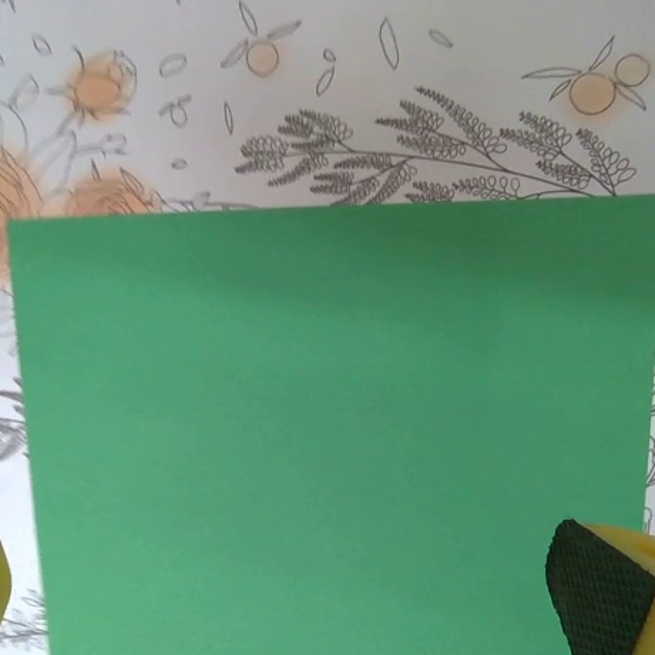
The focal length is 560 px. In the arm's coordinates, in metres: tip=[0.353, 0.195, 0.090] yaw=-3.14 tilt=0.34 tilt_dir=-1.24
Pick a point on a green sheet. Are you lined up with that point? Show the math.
Green sheet: pixel (319, 427)
Going straight down, the gripper lands at: (307, 429)
Gap right in the picture ≈ 0.003 m
Gap up in the picture ≈ 0.000 m
Picture right, in the arm's axes = (cos(yaw), sin(yaw)) = (cos(-3.14), sin(-3.14)) = (-1.000, -0.002)
Picture up, in the arm's axes = (-sin(yaw), cos(yaw)) = (0.002, -1.000)
Move = gap right · picture right + gap up · picture up = 0.003 · (-1.000, -0.002) + 0.000 · (0.002, -1.000) = (-0.003, 0.000) m
New position = tip + move = (0.353, 0.195) + (-0.003, 0.000) = (0.350, 0.195) m
Length of the move = √((-0.003)² + 0.000²) = 0.003 m
Lined up (within 0.02 m)? 0.003 < 0.02, so yes
